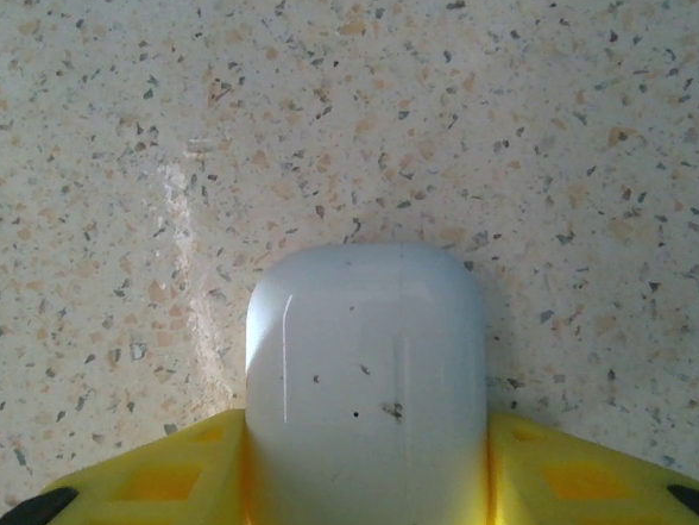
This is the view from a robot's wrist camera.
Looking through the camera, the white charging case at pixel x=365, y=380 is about 8.0 cm away.
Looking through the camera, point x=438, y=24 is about 10.7 cm away.
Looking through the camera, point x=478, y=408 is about 8.2 cm away.
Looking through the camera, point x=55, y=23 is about 11.9 cm away.
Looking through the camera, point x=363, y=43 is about 10.9 cm away.
